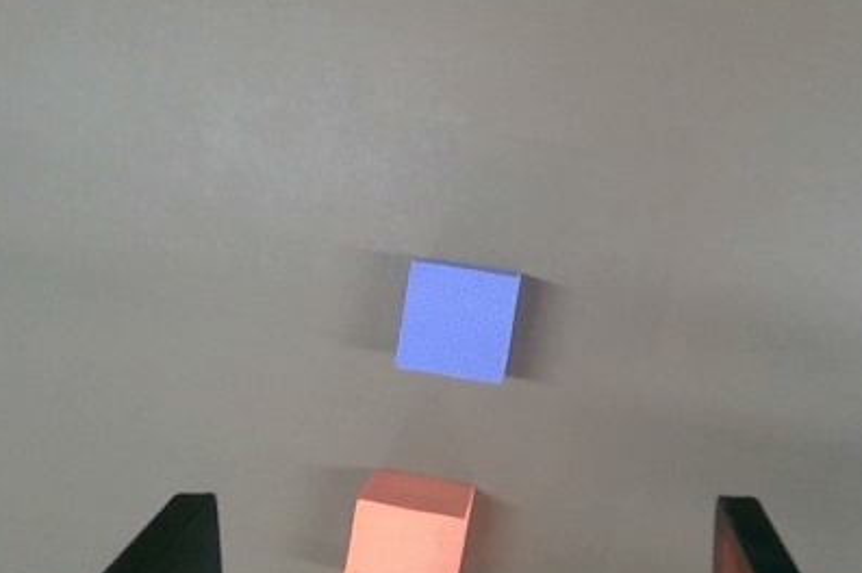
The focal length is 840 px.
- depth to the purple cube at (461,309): 47 cm
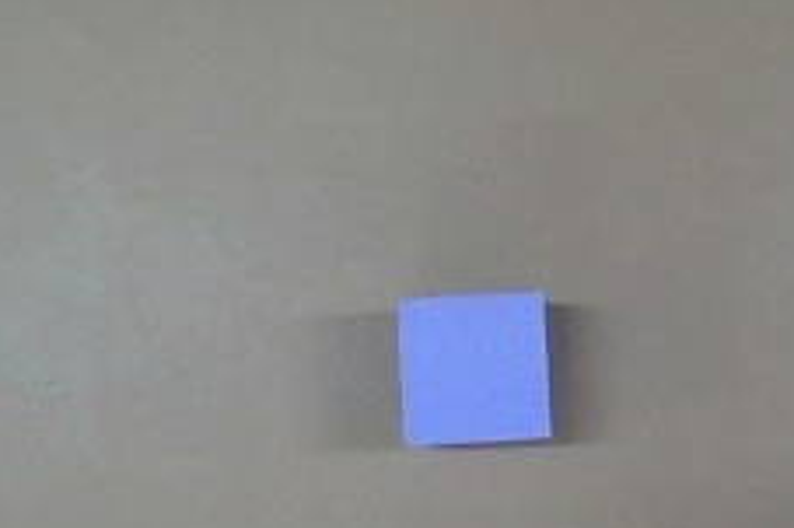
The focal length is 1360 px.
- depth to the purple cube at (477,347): 56 cm
